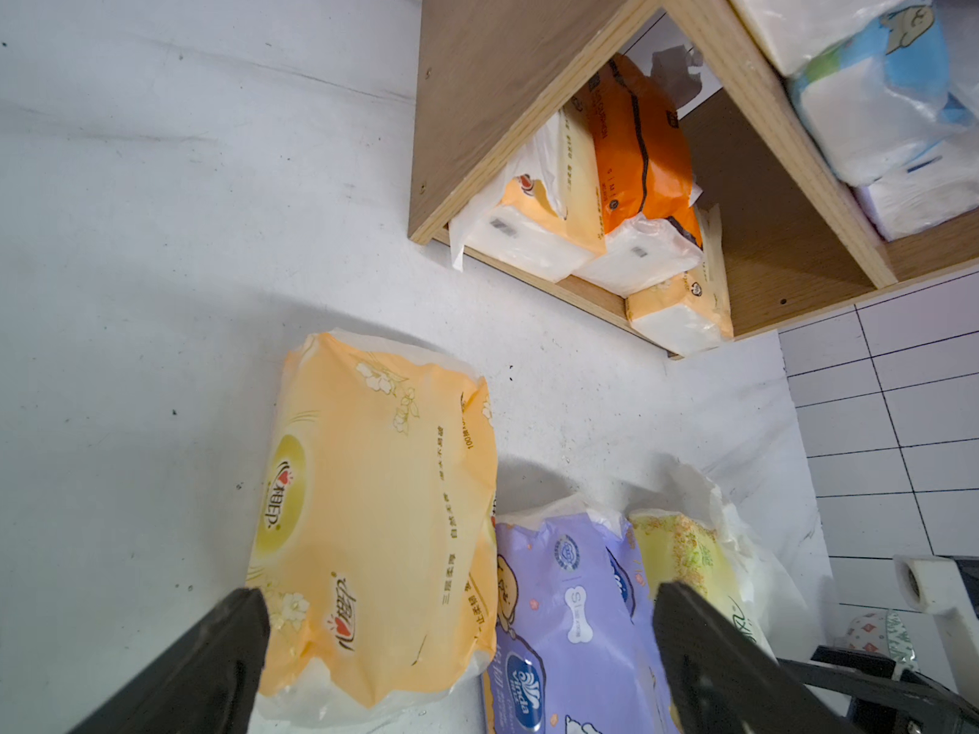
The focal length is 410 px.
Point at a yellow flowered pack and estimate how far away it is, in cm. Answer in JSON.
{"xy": [374, 572], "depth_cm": 14.3}
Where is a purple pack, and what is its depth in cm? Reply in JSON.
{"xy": [573, 676], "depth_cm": 18.2}
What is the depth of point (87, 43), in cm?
17.7
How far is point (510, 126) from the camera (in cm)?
19.1
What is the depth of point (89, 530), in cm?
13.9
